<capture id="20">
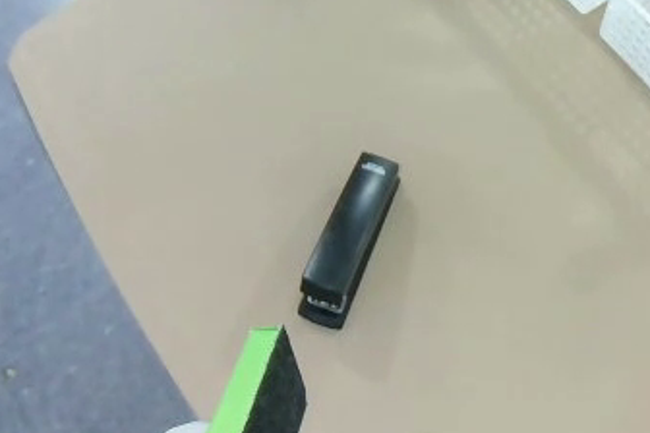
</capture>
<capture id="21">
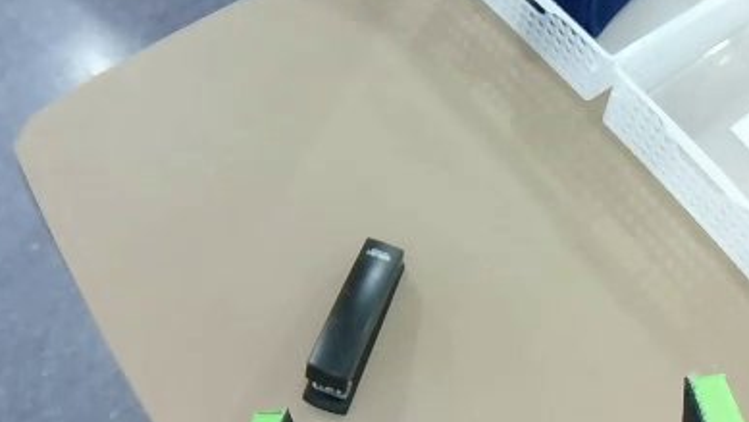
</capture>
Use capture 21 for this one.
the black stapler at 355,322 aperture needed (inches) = 1.4
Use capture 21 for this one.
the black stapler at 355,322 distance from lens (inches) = 17.5
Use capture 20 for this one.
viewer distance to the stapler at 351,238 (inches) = 17.5
